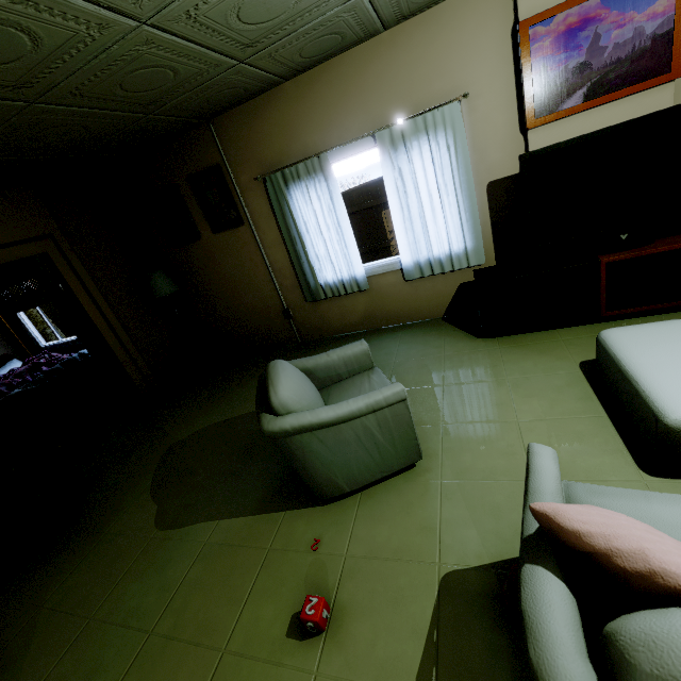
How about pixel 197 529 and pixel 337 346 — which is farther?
pixel 337 346

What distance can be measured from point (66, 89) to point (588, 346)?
163 inches

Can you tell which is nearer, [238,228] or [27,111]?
[27,111]

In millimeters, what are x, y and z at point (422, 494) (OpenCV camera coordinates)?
(498, 928, 2055)

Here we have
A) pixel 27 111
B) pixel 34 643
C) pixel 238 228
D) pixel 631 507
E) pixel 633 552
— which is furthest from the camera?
pixel 238 228

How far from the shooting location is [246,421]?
11.2ft

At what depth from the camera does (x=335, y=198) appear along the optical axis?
3729 millimetres

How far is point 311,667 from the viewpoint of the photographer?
1.48 m

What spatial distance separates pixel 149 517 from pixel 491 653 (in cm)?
243

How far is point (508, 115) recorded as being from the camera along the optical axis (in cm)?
304

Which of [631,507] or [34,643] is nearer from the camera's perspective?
[631,507]

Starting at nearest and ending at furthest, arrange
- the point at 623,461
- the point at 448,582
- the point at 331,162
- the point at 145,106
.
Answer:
the point at 448,582
the point at 623,461
the point at 145,106
the point at 331,162

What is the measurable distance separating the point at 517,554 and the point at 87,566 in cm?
277

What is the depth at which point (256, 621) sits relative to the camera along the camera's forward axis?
5.61 ft

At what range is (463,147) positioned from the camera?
320cm

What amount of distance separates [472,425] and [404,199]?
2.38 metres

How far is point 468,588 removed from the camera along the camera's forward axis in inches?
61.1

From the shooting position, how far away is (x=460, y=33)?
2.87 m

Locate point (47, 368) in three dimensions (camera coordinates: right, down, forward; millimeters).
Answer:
(-4762, 458, 5531)

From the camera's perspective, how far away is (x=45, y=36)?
1.61m

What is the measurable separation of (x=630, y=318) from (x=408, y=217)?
2.22m

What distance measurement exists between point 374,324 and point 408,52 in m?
2.73

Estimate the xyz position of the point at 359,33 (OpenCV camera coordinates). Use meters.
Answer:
(0.16, -2.56, 2.84)
